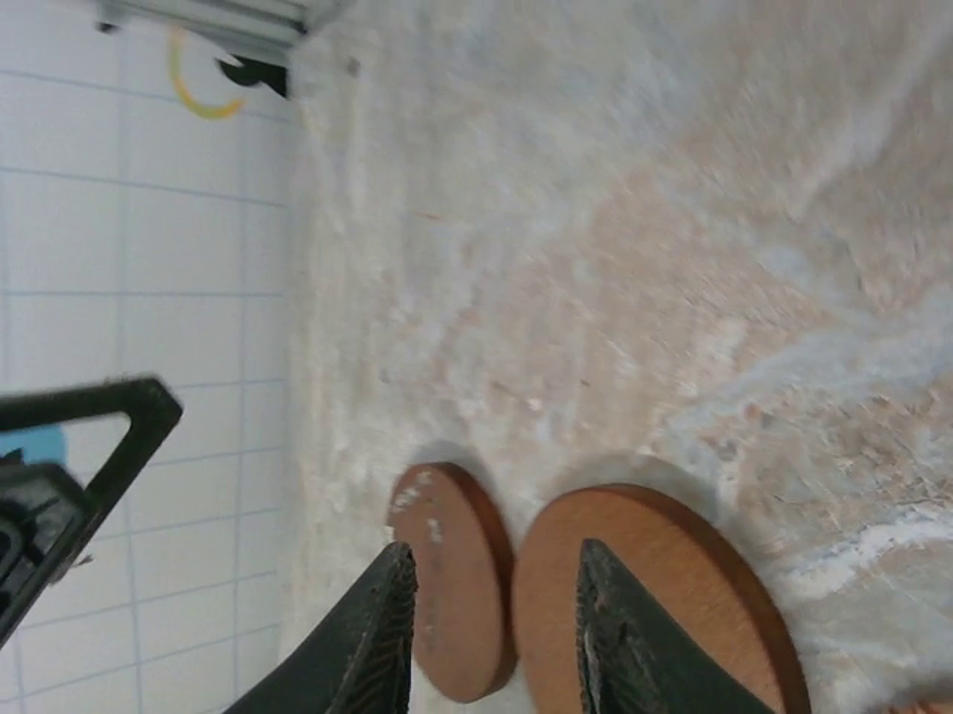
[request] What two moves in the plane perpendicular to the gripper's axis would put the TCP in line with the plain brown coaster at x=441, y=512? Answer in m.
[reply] Go 0.023 metres to the left and 0.110 metres down.
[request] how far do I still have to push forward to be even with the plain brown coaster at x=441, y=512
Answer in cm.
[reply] Still 14.1 centimetres.
